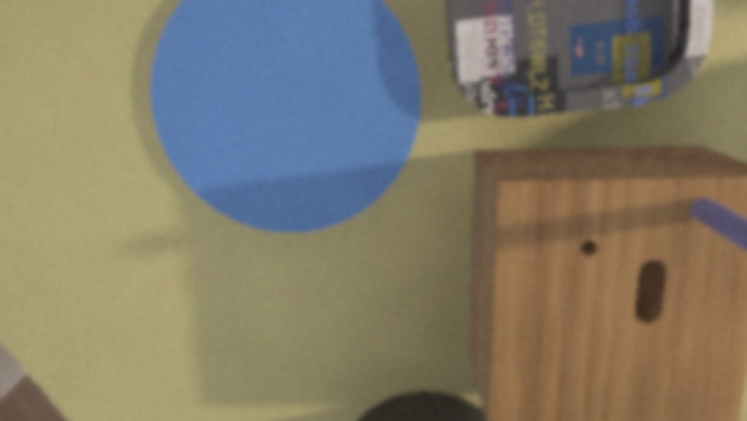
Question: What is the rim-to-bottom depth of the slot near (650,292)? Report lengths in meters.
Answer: 0.013 metres.

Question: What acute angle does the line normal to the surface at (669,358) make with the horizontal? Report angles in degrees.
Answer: 90 degrees.

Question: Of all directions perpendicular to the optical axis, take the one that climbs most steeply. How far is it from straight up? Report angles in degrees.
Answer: 76 degrees.

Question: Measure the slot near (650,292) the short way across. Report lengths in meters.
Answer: 0.008 metres.

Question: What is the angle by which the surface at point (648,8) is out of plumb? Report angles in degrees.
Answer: 90 degrees.

